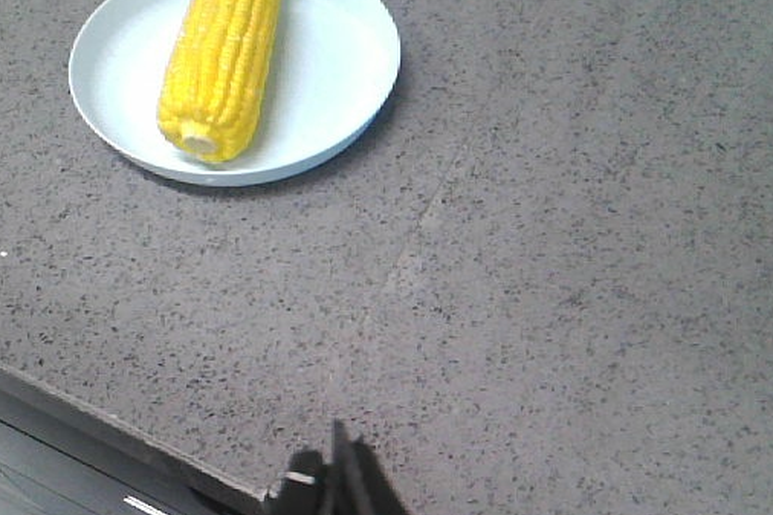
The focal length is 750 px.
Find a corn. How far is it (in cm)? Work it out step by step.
Pixel: (210, 104)
Endpoints: (176, 43), (267, 61)
Size in the image = sqrt((267 - 176)**2 + (61 - 43)**2) = 93 px
Real size ~ 4.7 cm
Distance from the camera = focal length * real size / size in the image = 750 * 4.7 / 93 = 37.9 cm
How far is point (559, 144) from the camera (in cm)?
40.4
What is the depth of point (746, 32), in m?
0.45
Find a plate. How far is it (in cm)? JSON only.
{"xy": [338, 49], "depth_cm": 44.5}
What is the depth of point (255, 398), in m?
0.33
